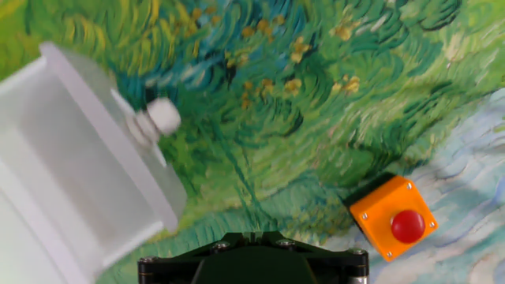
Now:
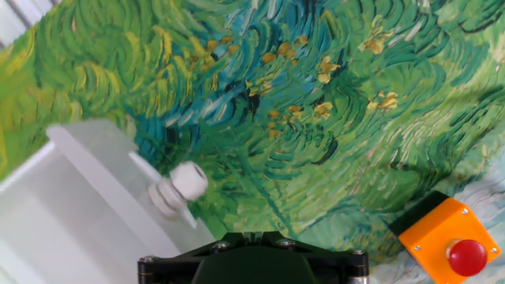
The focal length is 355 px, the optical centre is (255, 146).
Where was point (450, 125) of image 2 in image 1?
[403, 113]
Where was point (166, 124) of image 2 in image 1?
[146, 83]
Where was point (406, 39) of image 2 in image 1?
[372, 29]
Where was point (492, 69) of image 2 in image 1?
[444, 65]
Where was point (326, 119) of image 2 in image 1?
[294, 95]
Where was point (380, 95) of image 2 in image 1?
[345, 78]
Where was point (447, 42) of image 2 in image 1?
[407, 37]
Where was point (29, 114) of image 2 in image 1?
[14, 59]
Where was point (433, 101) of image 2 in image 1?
[390, 89]
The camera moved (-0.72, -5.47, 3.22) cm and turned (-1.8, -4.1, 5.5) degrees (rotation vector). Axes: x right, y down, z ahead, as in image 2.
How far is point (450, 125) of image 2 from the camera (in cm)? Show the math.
Same point in image 1: (403, 113)
Lens distortion: small
Without the rotation = (403, 113) rotated by (1.8, 4.1, -5.5) degrees = (430, 85)
Disparity in y = 85 - 125 = -40 px
Pixels from centre = 85 - 146 = -61 px
Depth = (focal length * move down - pixels from centre * move ahead) / disparity = (355 * (-5.47) - (-61) * 3.22) / (-40) = (-1941.85 - (-196.42)) / (-40) = -1745.43 / (-40) = 43.6 cm
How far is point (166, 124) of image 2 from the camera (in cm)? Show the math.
Same point in image 1: (146, 83)
Lens distortion: small
Without the rotation = (146, 83) rotated by (1.8, 4.1, -5.5) degrees = (167, 82)
Disparity in y = 82 - 124 = -42 px
Pixels from centre = 82 - 146 = -64 px
Depth = (focal length * move down - pixels from centre * move ahead) / disparity = (355 * (-5.47) - (-64) * 3.22) / (-42) = (-1941.85 - (-206.08)) / (-42) = -1735.77 / (-42) = 41.3 cm
